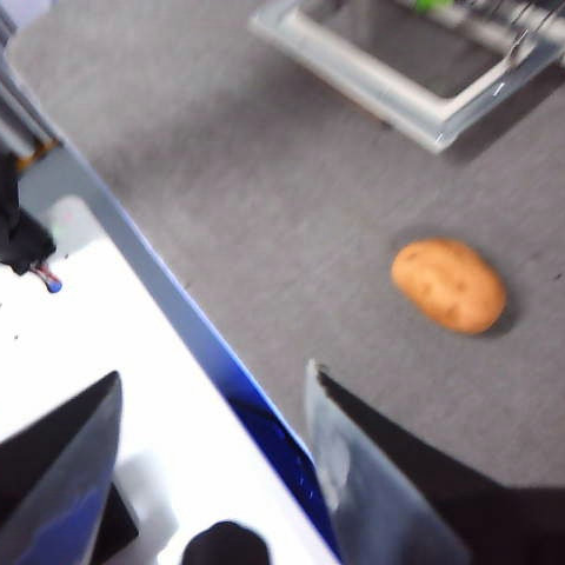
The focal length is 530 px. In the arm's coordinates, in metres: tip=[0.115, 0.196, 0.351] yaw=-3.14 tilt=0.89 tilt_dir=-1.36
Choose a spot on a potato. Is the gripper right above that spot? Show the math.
Potato: at (443, 276)
Going straight down, the gripper lands at: (318, 511)
Offset right in the picture ~ 0.113 m
Offset up in the picture ~ 0.161 m
Picture right, in the arm's axes = (cos(yaw), sin(yaw)) = (cos(-3.14), sin(-3.14)) = (-1.000, -0.002)
Picture up, in the arm's axes = (-sin(yaw), cos(yaw)) = (0.002, -1.000)
Move = offset right * picture right + offset up * picture up = 0.113 * (-1.000, -0.002) + 0.161 * (0.002, -1.000) = (-0.113, -0.161) m
New position = tip + move = (0.115, 0.196) + (-0.113, -0.161) = (0.002, 0.035) m
Distance to move = sqrt((-0.113)**2 + (-0.161)**2) = 0.197 m
Lined up (within 0.02 m)? 0.197 >= 0.02, so no
